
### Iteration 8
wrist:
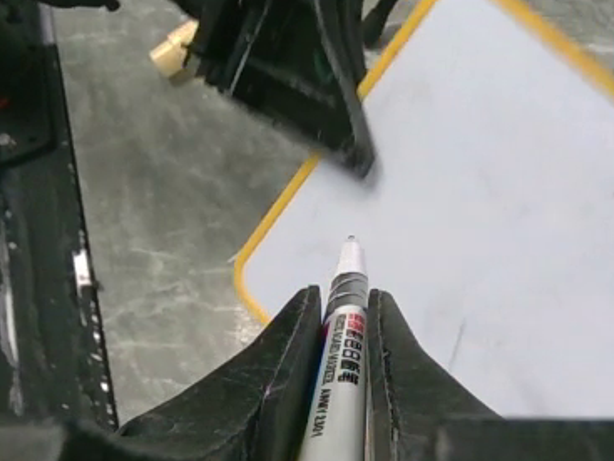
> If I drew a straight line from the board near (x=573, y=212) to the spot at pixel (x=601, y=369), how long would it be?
~2.7 inches
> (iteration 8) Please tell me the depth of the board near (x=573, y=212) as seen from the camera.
~10.4 inches

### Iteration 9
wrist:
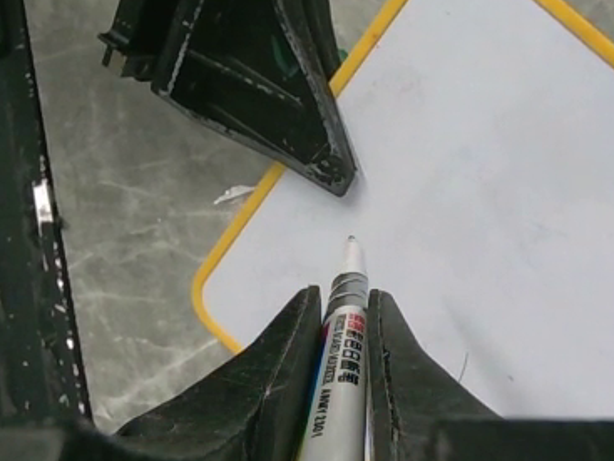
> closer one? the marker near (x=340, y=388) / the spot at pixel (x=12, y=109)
the marker near (x=340, y=388)
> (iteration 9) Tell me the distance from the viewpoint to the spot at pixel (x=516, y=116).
~8.8 inches
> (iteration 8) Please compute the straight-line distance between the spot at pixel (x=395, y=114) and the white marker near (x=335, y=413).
~8.7 inches
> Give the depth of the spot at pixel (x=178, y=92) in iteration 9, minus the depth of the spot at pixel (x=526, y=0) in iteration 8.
-9.7 inches
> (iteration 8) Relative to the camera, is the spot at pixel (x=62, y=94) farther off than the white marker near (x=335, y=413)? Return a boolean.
true
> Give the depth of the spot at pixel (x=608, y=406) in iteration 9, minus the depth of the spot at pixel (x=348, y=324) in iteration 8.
4.0 inches
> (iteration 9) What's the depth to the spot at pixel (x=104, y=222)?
~16.6 inches
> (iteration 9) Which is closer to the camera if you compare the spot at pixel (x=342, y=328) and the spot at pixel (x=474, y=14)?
the spot at pixel (x=342, y=328)
